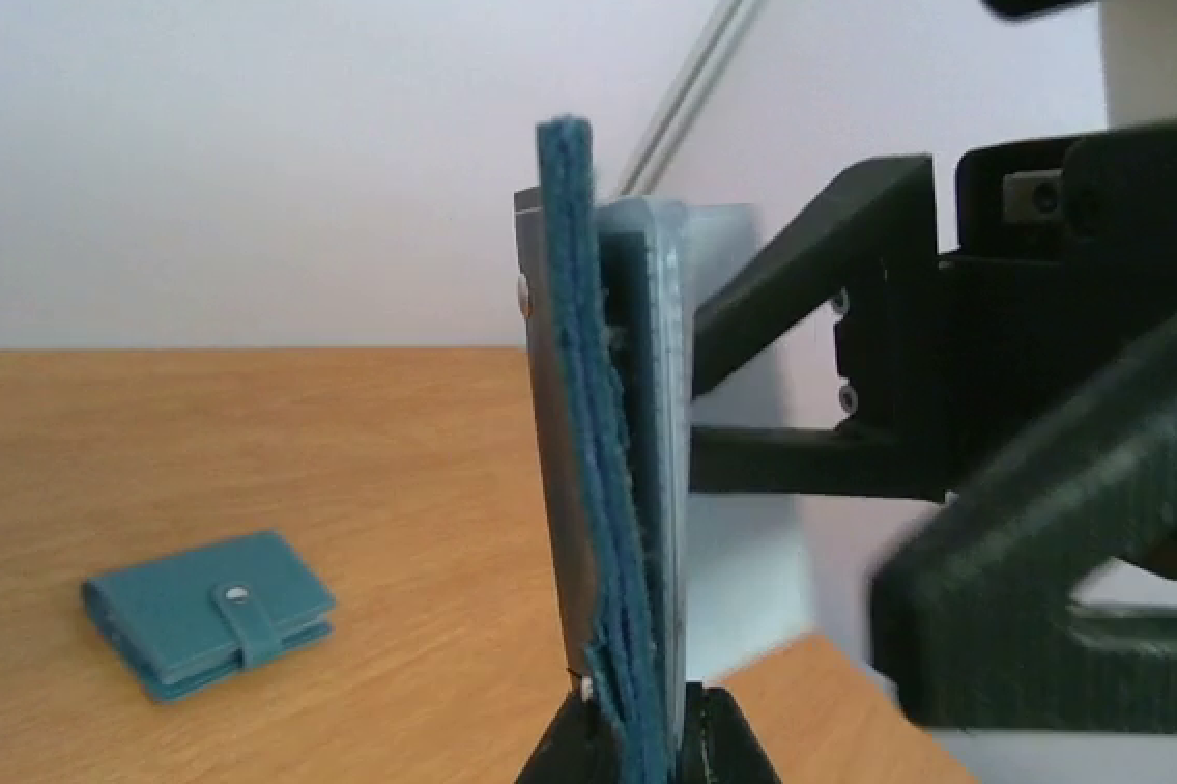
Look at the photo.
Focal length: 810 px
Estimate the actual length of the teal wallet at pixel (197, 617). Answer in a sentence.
The true length of the teal wallet at pixel (197, 617), not its pixel size, is 4.0 inches.
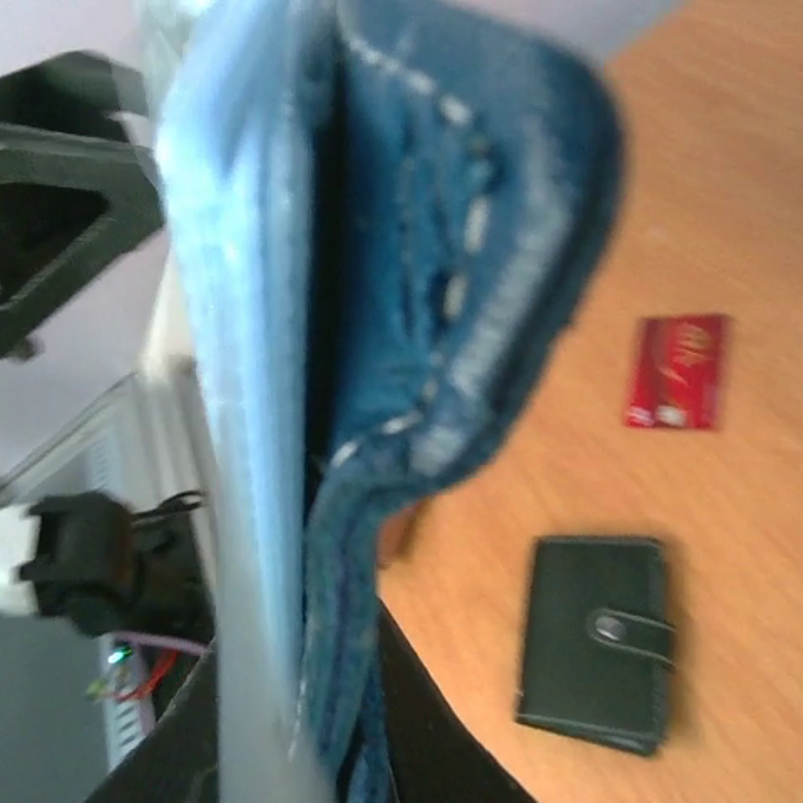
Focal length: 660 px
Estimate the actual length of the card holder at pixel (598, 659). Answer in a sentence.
The true length of the card holder at pixel (598, 659), not its pixel size, is 4.2 inches.
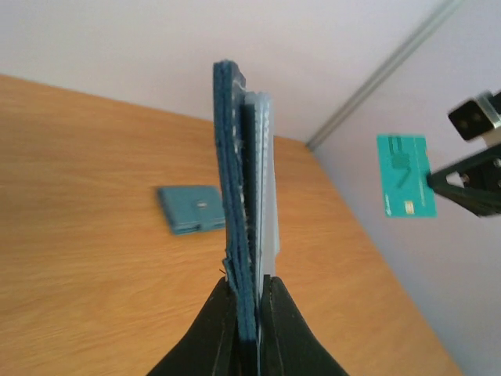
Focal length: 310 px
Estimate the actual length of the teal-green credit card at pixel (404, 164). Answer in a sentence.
The true length of the teal-green credit card at pixel (404, 164), not its pixel size, is 3.3 inches.
